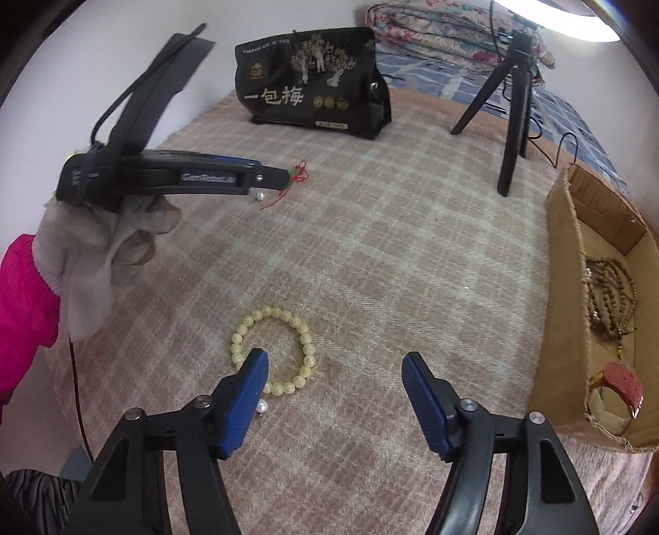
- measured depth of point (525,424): 5.8 cm.
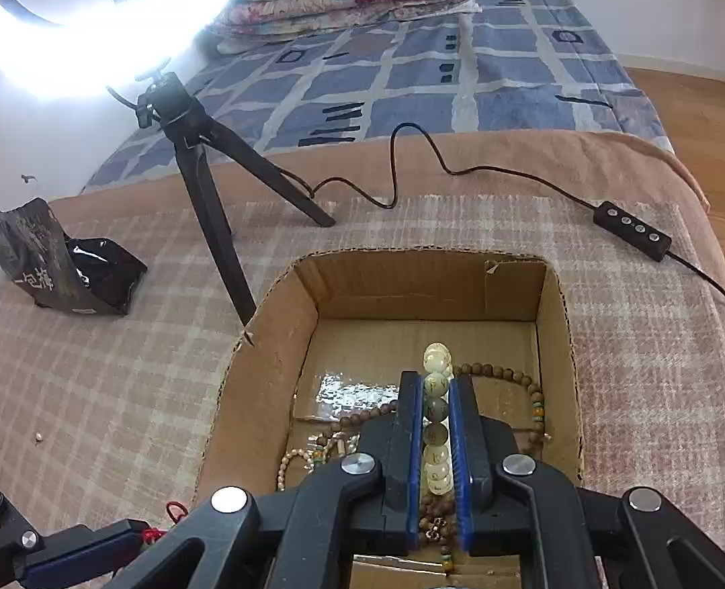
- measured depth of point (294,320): 27.3 cm.
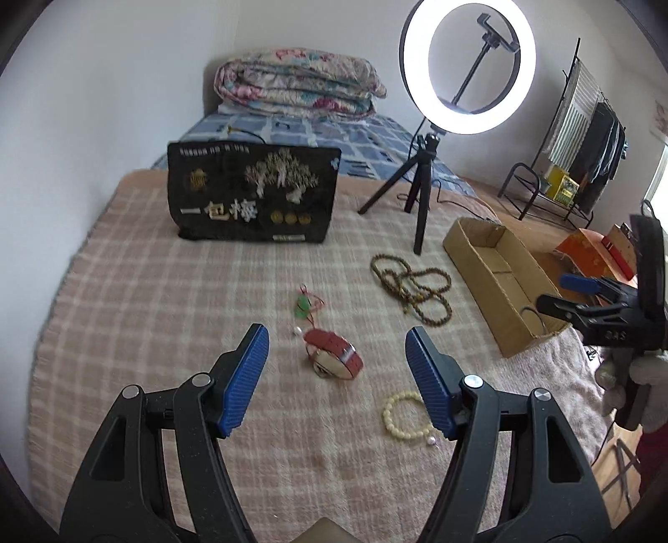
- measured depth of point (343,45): 110.9 cm.
